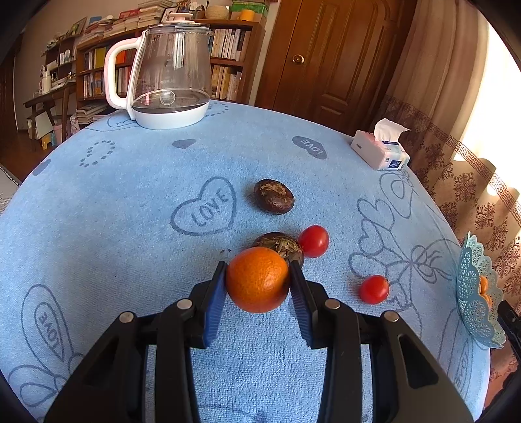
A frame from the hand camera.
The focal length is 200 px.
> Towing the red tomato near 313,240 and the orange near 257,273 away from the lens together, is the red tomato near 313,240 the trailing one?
no
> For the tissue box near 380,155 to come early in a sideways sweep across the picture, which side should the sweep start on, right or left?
right
